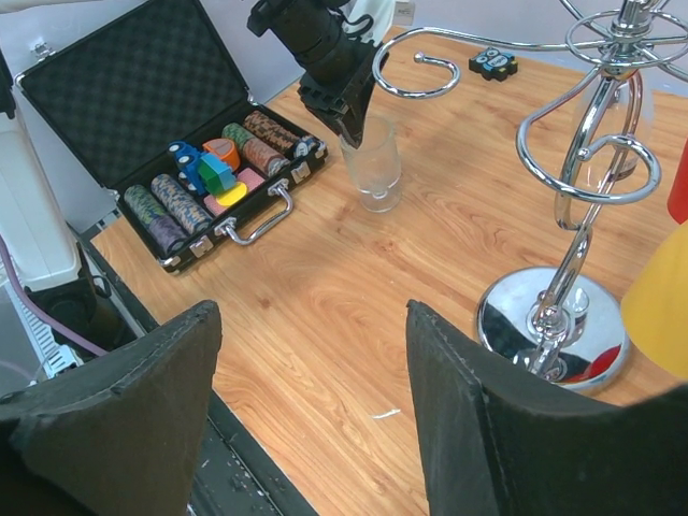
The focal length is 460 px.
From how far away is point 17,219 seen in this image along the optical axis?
41.9 centimetres

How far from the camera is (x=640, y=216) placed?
54.5 cm

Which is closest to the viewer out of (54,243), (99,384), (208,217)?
(99,384)

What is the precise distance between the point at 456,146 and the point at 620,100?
1.368 feet

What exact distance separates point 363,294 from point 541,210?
0.24m

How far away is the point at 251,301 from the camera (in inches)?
23.39

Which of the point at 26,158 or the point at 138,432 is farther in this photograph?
the point at 26,158

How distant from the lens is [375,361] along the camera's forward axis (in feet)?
1.66

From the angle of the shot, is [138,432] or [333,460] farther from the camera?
[333,460]

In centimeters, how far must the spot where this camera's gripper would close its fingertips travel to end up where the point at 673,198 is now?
31.5

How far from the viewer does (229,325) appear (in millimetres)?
578

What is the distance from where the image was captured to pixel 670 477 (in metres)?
0.04

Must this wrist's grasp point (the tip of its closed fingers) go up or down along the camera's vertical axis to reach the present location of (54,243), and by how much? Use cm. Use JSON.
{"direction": "up", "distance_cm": 3.2}

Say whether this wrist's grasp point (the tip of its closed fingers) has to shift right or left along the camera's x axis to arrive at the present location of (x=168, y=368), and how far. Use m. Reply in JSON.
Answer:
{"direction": "left", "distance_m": 0.027}

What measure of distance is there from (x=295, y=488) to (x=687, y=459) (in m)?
0.47

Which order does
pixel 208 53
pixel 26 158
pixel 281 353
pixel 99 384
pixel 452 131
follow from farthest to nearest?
pixel 208 53 → pixel 452 131 → pixel 281 353 → pixel 26 158 → pixel 99 384

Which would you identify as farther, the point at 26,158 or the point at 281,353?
the point at 281,353

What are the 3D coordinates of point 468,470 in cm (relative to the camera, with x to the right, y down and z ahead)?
(2.1, 3.6, 7.9)

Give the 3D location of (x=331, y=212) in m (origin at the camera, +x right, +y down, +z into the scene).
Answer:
(-0.018, -0.065, 0.656)

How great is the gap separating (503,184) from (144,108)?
1.852 ft

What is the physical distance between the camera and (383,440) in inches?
17.96

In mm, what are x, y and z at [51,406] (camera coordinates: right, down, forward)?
(-42, 22, 65)

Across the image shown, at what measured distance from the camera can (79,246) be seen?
0.50 metres

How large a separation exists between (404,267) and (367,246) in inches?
2.42

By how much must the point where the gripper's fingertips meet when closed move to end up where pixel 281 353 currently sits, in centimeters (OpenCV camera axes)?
(-6.3, 9.4, 39.0)

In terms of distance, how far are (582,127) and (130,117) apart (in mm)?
683

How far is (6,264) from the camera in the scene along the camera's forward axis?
460 millimetres
